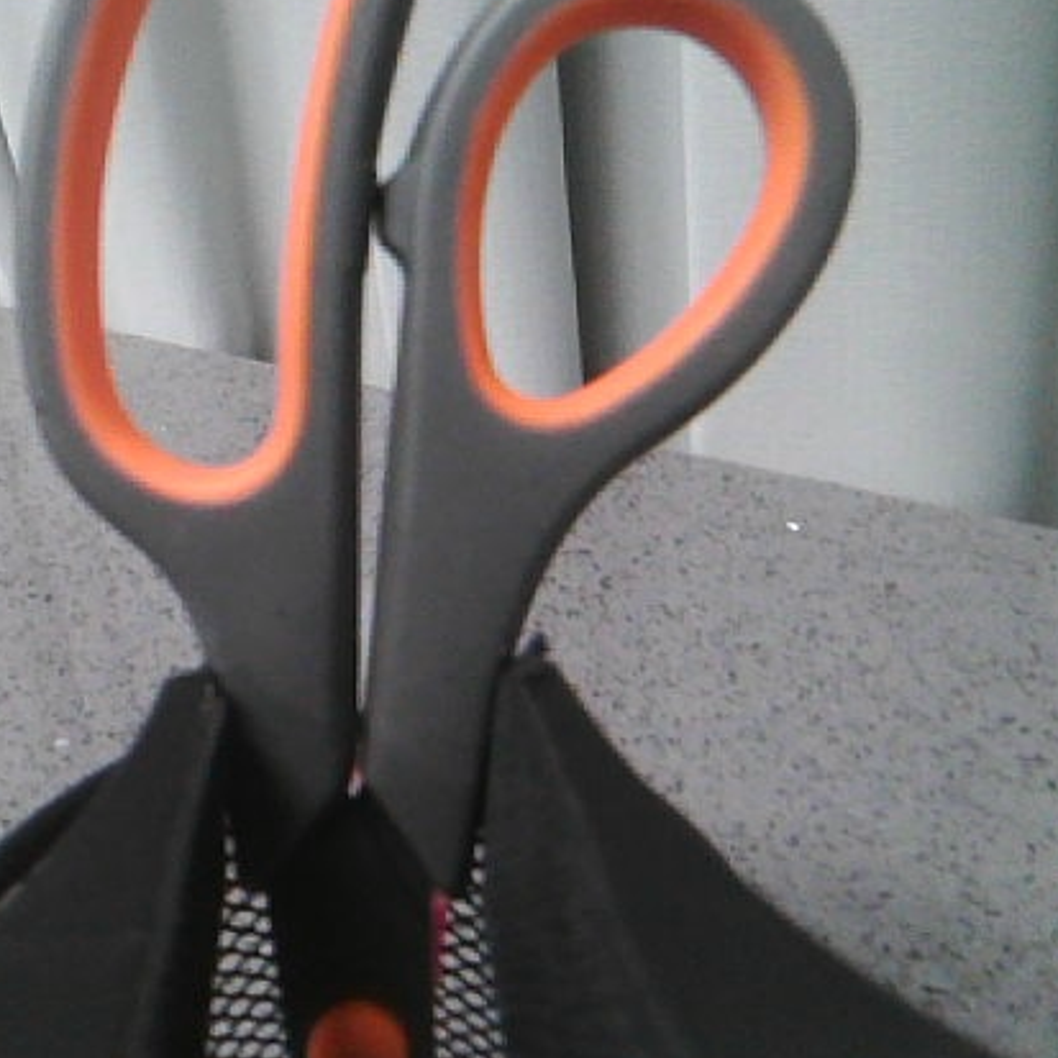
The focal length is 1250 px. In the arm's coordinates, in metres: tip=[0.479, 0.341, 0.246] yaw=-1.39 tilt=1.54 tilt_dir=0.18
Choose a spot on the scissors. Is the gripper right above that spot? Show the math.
Scissors: pixel (434, 439)
Going straight down, the gripper lands at: (372, 765)
Gap right in the picture ≈ 0.010 m
Gap up in the picture ≈ 0.012 m
Picture right, in the arm's axes = (cos(yaw), sin(yaw)) = (cos(-1.39), sin(-1.39)) = (0.180, -0.984)
Picture up, in the arm's axes = (-sin(yaw), cos(yaw)) = (0.984, 0.180)
Move = gap right * picture right + gap up * picture up = 0.010 * (0.180, -0.984) + 0.012 * (0.984, 0.180) = (0.014, -0.008) m
Target = tip + move = (0.479, 0.341) + (0.014, -0.008) = (0.493, 0.333) m
Distance to move = sqrt(0.014^2 + (-0.008)^2) = 0.016 m
Lined up (within 0.02 m)? 0.016 < 0.02, so yes
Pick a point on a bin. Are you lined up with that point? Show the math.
Bin: pixel (464, 997)
Going straight down, the gripper lands at: (372, 765)
Gap right in the picture ≈ 0.004 m
Gap up in the picture ≈ 0.007 m (as if seen from straight overhead; perspective puts the point's pixel below the landing spot)
Picture right, in the arm's axes = (cos(yaw), sin(yaw)) = (cos(-1.39), sin(-1.39)) = (0.180, -0.984)
Picture up, in the arm's axes = (-sin(yaw), cos(yaw)) = (0.984, 0.180)
Move = gap right * picture right + gap up * picture up = 0.004 * (0.180, -0.984) + 0.007 * (0.984, 0.180) = (0.008, -0.003) m
Target = tip + move = (0.479, 0.341) + (0.008, -0.003) = (0.487, 0.338) m
Distance to move = sqrt(0.008^2 + (-0.003)^2) = 0.009 m
Lined up (within 0.02 m)? 0.009 < 0.02, so yes
